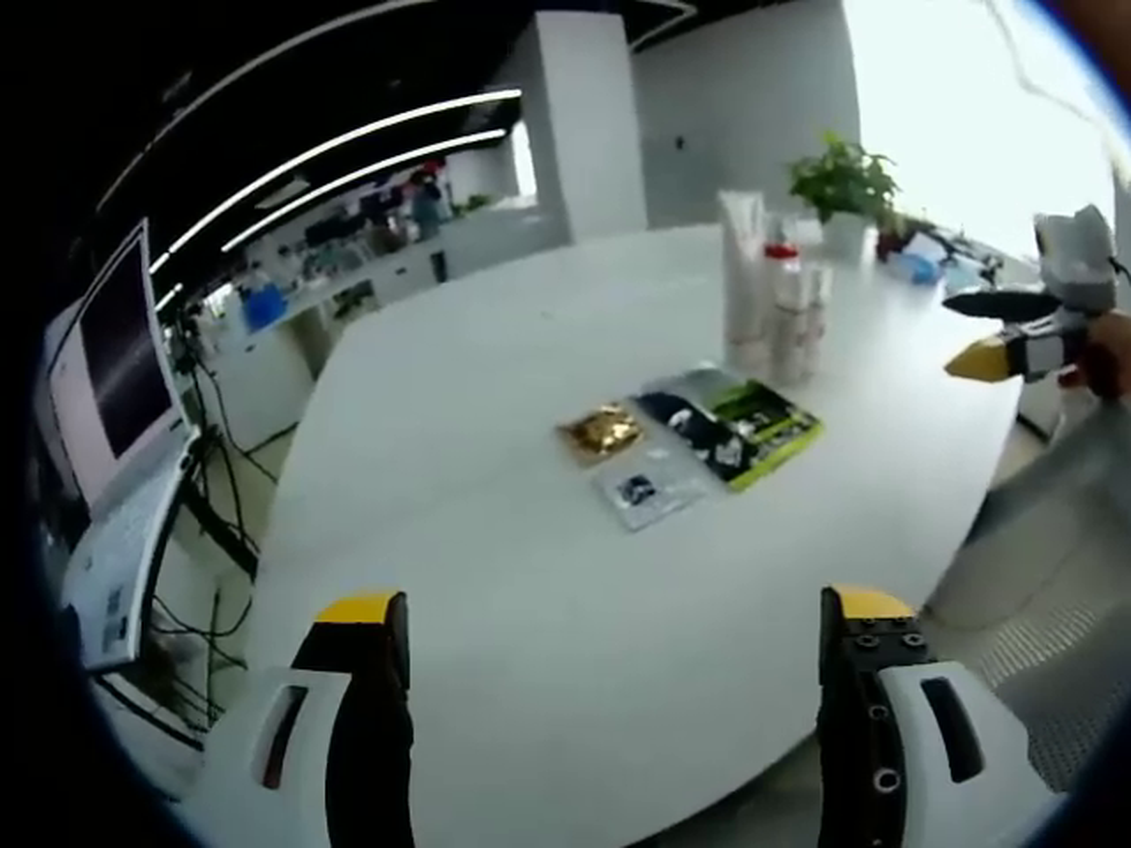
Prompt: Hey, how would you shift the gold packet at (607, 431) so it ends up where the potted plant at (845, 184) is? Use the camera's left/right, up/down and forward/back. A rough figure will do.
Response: right 0.62 metres, up 0.65 metres, forward 0.33 metres

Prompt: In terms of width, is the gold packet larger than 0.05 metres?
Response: yes

